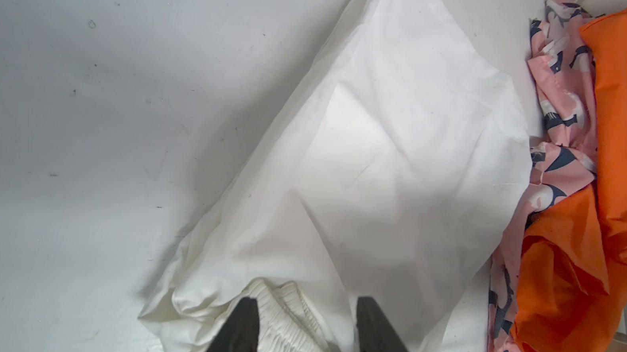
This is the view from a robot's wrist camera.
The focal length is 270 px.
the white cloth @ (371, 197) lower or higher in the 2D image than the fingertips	higher
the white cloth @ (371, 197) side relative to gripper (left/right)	right
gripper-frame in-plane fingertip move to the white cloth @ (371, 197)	right by 0.062 m, down by 0.070 m
